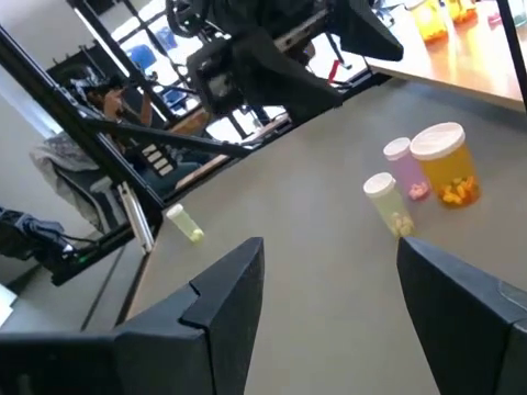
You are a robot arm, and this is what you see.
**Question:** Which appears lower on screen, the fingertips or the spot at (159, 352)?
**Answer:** the spot at (159, 352)

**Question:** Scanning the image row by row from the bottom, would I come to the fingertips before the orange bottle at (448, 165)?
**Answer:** yes

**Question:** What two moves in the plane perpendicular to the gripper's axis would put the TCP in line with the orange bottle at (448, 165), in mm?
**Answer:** 104 to the right; 21 down

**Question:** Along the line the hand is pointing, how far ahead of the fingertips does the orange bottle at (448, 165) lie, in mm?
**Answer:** 185

